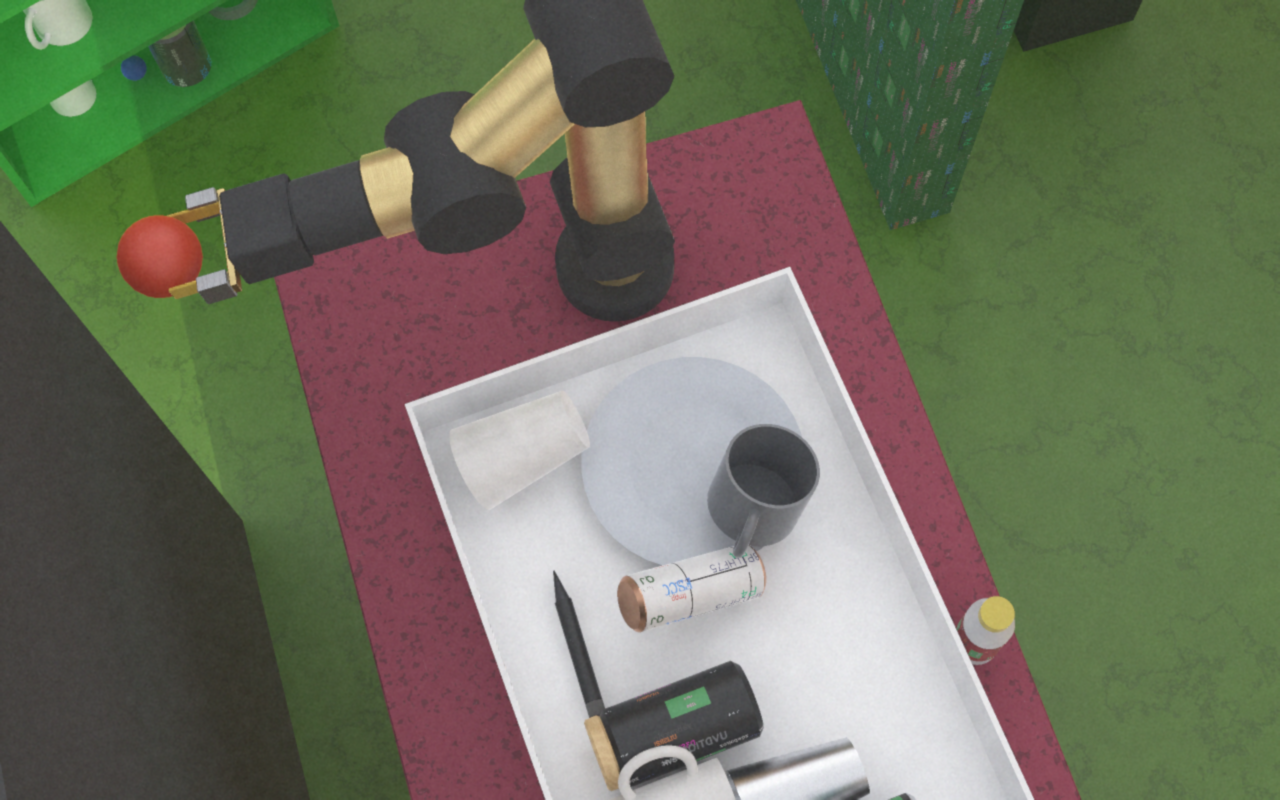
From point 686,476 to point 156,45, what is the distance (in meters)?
1.393

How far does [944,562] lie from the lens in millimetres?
1637

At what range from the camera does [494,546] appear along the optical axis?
1.645 m

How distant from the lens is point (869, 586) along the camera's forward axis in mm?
1626

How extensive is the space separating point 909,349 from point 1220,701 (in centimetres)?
67.5

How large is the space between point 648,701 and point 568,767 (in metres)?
0.110

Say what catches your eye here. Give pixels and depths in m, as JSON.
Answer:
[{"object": "mug", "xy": [677, 784], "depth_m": 1.503}, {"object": "plate", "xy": [671, 452], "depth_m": 1.673}]

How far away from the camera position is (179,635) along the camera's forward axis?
181.9cm

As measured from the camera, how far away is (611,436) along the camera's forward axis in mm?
1671

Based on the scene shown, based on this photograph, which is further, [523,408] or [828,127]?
[828,127]

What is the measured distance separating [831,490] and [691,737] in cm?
29.7

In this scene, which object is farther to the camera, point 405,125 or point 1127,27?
point 1127,27

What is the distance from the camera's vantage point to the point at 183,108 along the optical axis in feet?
8.940

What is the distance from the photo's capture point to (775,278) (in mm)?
1667

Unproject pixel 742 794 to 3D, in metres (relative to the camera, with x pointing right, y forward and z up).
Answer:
(0.090, 1.484, -0.346)

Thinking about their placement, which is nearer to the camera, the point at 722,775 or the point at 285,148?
the point at 722,775

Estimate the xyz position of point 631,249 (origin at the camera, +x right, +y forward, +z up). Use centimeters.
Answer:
(-0.8, 160.2, 14.3)

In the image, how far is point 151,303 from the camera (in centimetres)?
261.8
